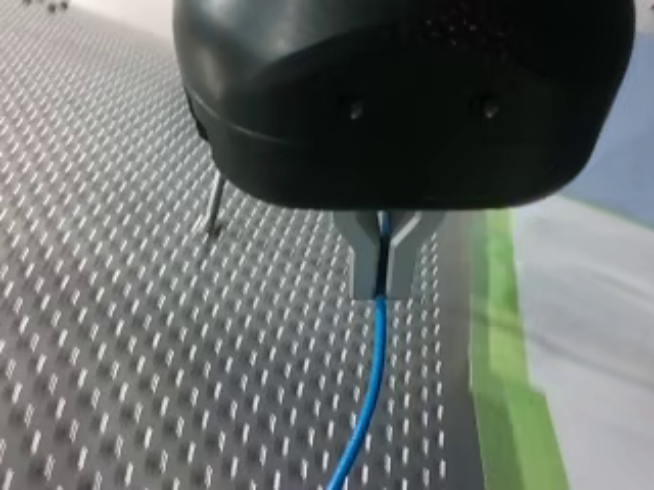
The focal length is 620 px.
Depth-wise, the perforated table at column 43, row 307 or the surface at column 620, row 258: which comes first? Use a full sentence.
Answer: Of the perforated table at column 43, row 307 and the surface at column 620, row 258, the lower depth value goes to the perforated table at column 43, row 307.
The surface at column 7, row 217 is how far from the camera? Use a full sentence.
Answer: Measured from the camera, the surface at column 7, row 217 is 375 millimeters away.
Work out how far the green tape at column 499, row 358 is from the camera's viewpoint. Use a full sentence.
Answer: The depth of the green tape at column 499, row 358 is 411 millimeters.
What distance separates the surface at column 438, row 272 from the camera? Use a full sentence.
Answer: Judging by eye, the surface at column 438, row 272 is 486 millimeters from the camera.
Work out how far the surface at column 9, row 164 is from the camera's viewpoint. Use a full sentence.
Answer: The distance between the lens and the surface at column 9, row 164 is 426 millimeters.
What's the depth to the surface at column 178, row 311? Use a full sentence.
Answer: The distance between the lens and the surface at column 178, row 311 is 350 millimeters.
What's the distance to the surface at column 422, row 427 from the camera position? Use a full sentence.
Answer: In camera coordinates, the surface at column 422, row 427 has a depth of 330 millimeters.
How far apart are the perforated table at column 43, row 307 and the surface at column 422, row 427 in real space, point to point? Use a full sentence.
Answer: The 3D distance between the perforated table at column 43, row 307 and the surface at column 422, row 427 comes to 207 millimeters.
